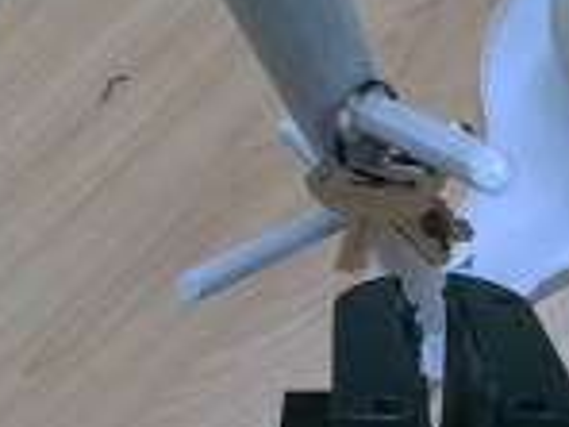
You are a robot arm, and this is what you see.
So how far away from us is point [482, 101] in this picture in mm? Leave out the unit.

364

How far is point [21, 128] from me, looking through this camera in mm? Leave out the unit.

428

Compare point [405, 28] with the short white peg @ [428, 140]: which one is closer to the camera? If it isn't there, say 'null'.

short white peg @ [428, 140]

